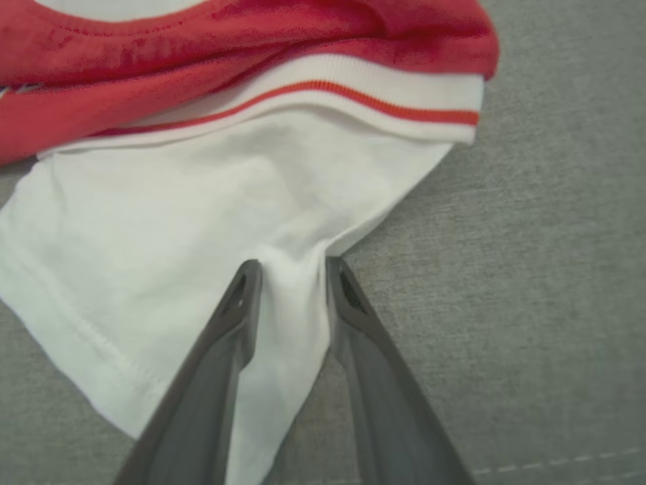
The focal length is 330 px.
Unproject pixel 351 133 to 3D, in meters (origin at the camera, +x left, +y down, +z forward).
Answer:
(-0.008, -0.030, 0.093)

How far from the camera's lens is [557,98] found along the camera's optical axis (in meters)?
0.11

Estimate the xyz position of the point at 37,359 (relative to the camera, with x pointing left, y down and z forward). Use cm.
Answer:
(9.2, 3.8, 9.5)

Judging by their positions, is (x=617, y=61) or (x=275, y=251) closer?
(x=275, y=251)

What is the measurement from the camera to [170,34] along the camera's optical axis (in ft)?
0.30

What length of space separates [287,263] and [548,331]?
68 millimetres

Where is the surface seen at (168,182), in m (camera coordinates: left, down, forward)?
(0.049, -0.019, 0.102)

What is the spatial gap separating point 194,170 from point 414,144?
0.07m

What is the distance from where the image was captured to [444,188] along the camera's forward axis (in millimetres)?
103

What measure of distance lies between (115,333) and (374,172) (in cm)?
8.7

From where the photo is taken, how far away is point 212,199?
0.10 m

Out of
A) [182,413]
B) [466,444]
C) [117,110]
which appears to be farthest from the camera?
[117,110]

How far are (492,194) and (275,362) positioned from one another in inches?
3.07

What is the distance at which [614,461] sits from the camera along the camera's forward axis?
8.0cm

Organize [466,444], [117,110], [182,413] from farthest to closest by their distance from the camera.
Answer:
[117,110] > [466,444] > [182,413]

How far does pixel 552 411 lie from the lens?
0.08m

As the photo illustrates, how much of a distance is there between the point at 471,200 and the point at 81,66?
132 mm

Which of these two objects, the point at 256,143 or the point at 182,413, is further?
the point at 256,143

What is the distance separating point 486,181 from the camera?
0.340ft

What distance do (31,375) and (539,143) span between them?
6.85 inches

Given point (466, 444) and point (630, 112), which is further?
point (630, 112)

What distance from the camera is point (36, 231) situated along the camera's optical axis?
0.10 metres

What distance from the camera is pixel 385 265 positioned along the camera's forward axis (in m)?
0.10
